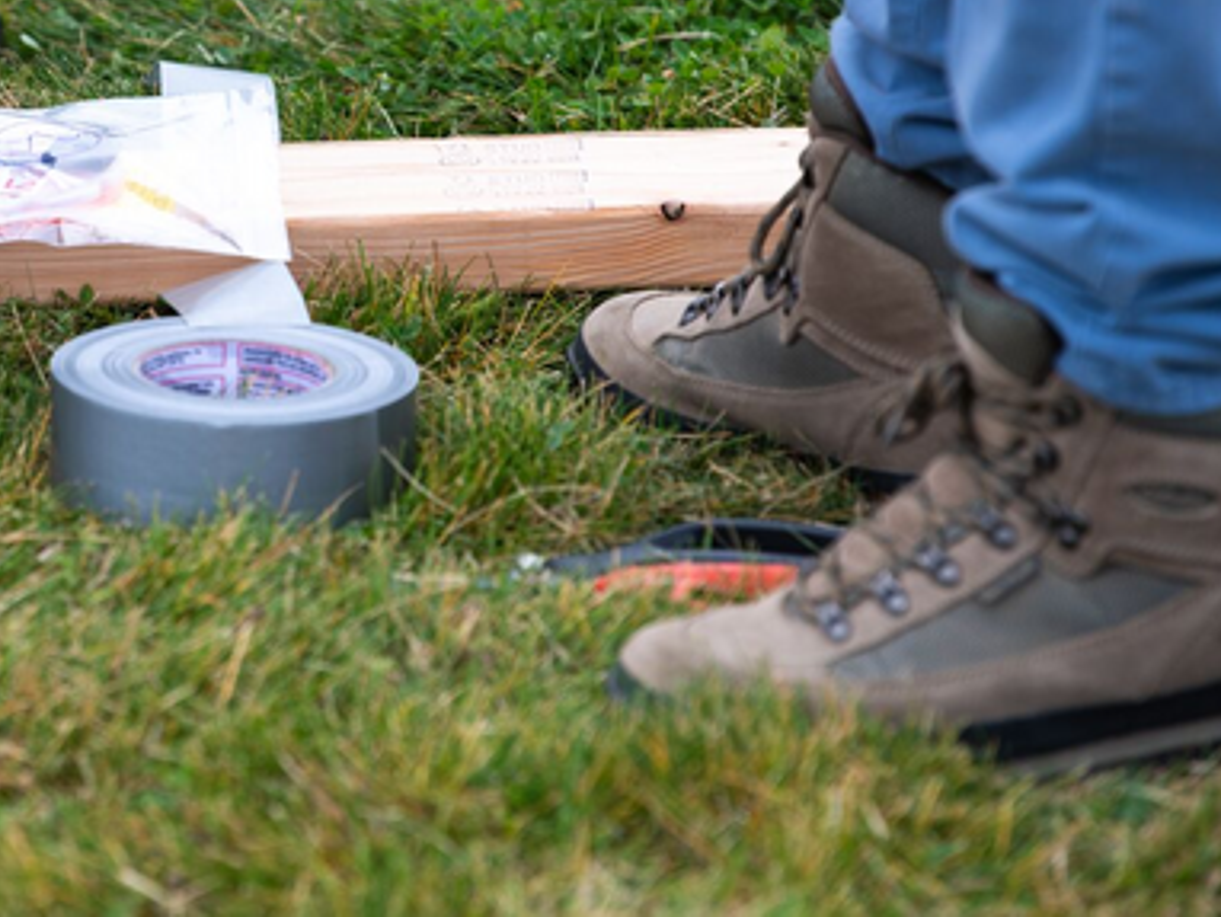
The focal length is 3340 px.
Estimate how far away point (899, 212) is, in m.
1.280
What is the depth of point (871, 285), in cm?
129.2
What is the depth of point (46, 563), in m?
1.254
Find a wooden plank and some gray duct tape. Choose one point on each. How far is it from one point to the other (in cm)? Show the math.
Wooden plank: pixel (324, 209), depth ≈ 146.9 cm
Gray duct tape: pixel (231, 420), depth ≈ 125.6 cm
Difference across the image ≈ 8.9 cm
Depth difference = 146.9 - 125.6 = 21.3 cm
Straight-line distance = √(difference across the image² + depth difference²) = √(8.9² + 21.3²) = 23.1 cm
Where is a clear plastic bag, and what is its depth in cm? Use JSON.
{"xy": [59, 174], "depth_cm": 148.7}
